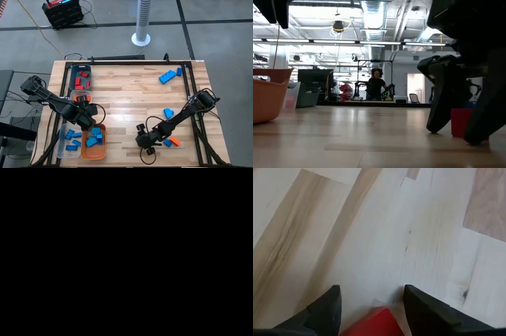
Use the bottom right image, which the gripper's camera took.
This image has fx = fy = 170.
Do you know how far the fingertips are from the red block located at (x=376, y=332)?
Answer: Approximately 2.5 centimetres
